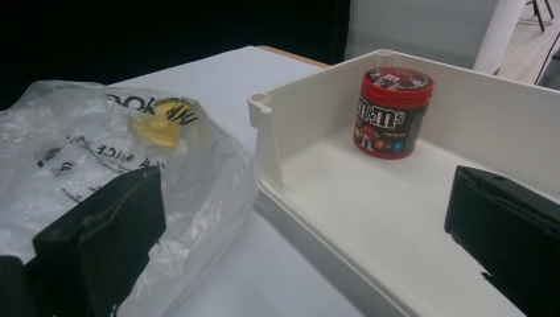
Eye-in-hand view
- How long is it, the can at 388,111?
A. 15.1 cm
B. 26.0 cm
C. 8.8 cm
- C. 8.8 cm
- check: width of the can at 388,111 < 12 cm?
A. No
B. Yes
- B. Yes
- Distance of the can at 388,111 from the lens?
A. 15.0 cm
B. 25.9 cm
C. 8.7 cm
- B. 25.9 cm
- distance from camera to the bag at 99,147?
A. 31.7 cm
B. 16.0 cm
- A. 31.7 cm
